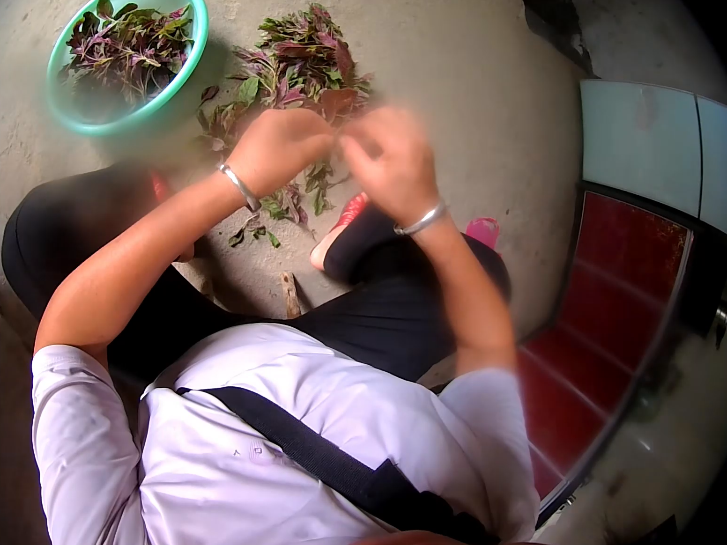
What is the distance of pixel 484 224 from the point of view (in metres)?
0.876

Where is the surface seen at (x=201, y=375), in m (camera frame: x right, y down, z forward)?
(-0.153, 0.101, 0.233)

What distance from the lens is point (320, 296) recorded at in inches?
29.66

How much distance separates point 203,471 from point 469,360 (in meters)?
0.304

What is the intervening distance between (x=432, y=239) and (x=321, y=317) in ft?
0.784

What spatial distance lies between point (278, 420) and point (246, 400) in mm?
29

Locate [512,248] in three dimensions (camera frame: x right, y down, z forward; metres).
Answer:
(0.621, -0.095, 1.074)

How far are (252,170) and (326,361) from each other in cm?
18.0

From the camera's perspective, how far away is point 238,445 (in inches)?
5.44

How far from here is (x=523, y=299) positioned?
3.944 ft

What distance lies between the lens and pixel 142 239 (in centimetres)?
16.2

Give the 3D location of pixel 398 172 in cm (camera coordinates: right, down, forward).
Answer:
(3.1, -8.4, 23.1)

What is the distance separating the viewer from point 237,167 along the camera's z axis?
7.85 inches

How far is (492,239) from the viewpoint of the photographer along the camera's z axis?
926 millimetres

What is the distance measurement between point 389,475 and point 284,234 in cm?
58.3

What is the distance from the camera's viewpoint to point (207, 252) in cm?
58.4

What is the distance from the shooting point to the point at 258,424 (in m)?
0.167
